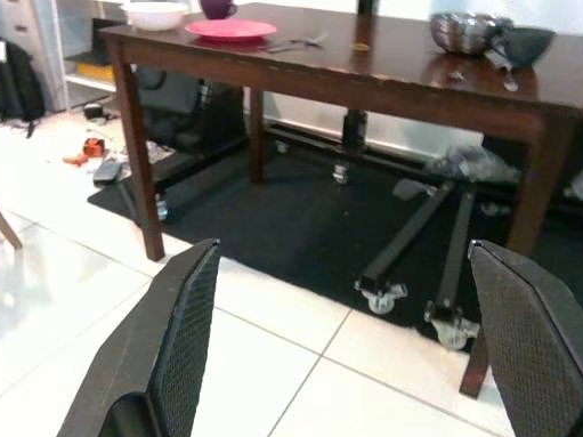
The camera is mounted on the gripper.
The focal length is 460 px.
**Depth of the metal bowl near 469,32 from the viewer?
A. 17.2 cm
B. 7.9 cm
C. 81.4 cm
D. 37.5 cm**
C

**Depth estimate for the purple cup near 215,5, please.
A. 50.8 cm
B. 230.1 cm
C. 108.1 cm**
C

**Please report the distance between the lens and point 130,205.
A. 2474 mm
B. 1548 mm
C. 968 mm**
B

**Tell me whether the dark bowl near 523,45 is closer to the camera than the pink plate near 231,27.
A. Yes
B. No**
A

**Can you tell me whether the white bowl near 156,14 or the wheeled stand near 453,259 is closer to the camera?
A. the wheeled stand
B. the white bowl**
B

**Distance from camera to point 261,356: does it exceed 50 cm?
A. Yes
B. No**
A

